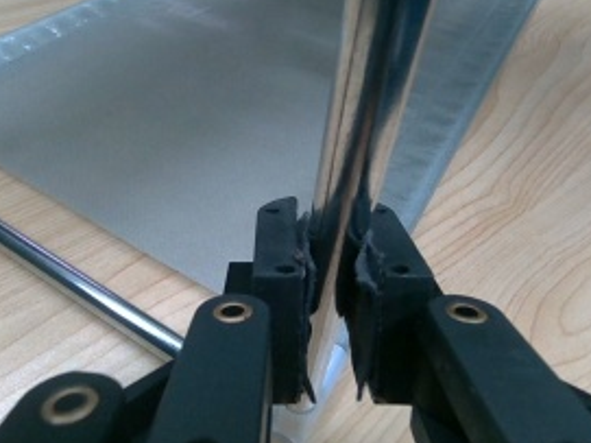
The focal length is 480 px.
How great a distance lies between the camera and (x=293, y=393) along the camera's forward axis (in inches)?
3.29

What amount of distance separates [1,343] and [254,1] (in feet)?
0.996

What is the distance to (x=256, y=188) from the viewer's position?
224 millimetres

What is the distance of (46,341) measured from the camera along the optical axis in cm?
16.2

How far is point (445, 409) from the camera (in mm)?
68

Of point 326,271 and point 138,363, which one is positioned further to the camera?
point 138,363

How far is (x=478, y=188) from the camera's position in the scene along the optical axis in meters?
0.240

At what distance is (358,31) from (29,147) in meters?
0.214

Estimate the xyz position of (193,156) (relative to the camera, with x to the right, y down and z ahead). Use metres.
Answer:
(-0.051, -0.033, 0.234)

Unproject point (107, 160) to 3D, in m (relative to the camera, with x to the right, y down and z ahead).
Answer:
(-0.092, -0.030, 0.226)

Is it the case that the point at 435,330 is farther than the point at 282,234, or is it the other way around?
the point at 282,234

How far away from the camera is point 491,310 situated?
74 millimetres

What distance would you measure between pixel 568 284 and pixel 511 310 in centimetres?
3.3

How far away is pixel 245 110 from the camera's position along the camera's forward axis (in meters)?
0.265

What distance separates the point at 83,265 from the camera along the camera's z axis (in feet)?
0.607

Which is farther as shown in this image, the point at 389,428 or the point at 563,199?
the point at 563,199

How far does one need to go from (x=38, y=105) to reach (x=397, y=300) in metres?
0.245
